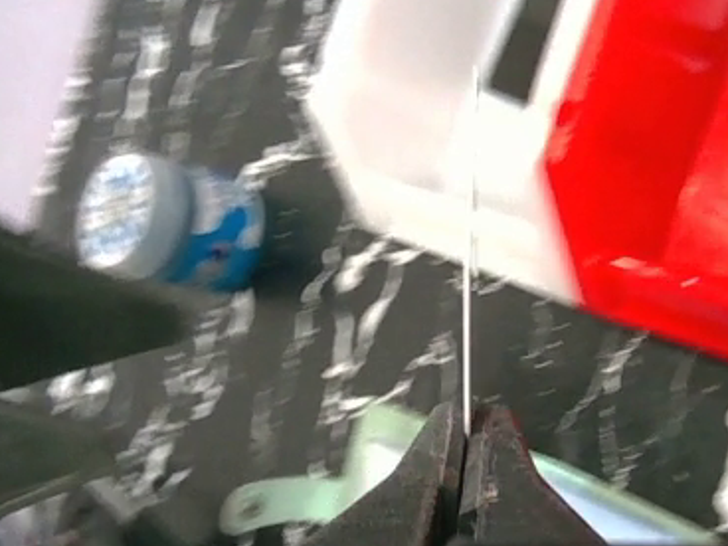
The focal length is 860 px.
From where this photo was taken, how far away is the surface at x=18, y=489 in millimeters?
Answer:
235
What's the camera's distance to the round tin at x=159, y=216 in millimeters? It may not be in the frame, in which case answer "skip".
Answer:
446
